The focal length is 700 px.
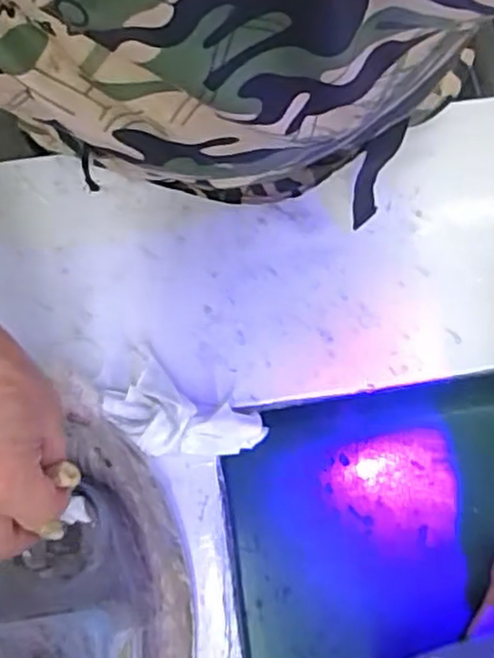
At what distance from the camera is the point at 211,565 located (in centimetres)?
52.6

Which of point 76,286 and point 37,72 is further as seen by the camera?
point 76,286

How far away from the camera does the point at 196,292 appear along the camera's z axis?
0.575 meters

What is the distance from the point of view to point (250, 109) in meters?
0.278

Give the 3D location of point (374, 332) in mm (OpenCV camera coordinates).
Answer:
(103, 1, 560)

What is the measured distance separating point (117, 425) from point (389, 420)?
0.227 m

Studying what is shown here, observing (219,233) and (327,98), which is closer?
(327,98)

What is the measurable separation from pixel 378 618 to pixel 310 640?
0.055 meters

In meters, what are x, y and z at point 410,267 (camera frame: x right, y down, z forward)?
(0.137, -0.053, 0.575)

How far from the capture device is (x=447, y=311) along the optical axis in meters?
0.565

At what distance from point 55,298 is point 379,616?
35.9 centimetres

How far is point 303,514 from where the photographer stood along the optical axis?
57.7 centimetres

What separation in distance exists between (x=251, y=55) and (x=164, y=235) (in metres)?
0.342

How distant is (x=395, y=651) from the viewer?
1.817ft

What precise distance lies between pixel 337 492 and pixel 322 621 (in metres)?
0.095

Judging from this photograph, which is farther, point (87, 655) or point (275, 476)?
point (275, 476)

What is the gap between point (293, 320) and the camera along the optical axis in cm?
56.5

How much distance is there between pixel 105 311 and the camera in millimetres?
574

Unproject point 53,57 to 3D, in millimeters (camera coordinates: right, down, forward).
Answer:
(-80, -113, 287)

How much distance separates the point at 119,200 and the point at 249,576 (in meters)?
0.324

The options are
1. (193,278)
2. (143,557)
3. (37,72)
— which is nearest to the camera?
(37,72)

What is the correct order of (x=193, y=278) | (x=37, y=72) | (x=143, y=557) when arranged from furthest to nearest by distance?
(x=193, y=278)
(x=143, y=557)
(x=37, y=72)

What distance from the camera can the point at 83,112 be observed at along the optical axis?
12.14 inches
